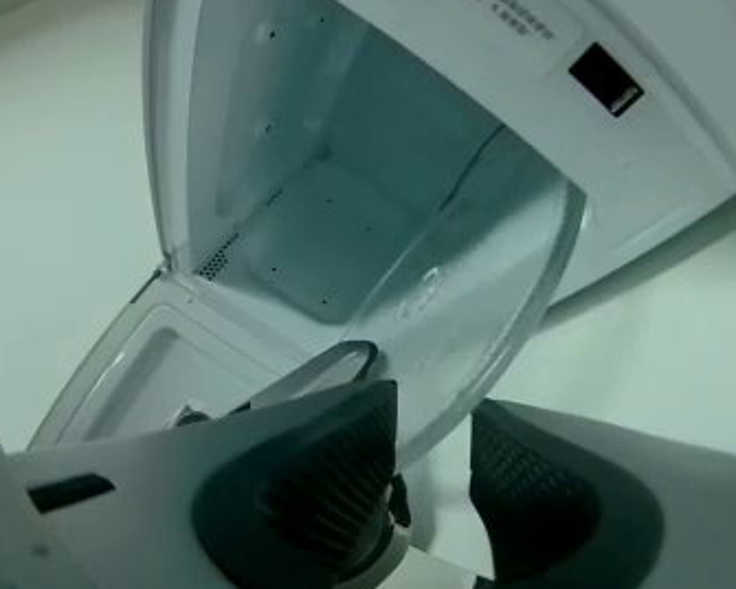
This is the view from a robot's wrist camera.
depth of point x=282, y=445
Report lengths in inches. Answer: It's about 3.0 inches away.
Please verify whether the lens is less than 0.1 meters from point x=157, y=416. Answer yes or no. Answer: no
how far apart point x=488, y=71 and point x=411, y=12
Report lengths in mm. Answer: About 30 millimeters, straight-line.
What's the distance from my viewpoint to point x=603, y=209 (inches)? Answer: I'd estimate 3.9 inches.
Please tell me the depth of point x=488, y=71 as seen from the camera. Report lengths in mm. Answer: The depth is 81 millimeters.
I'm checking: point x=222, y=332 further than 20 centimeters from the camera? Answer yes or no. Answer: yes
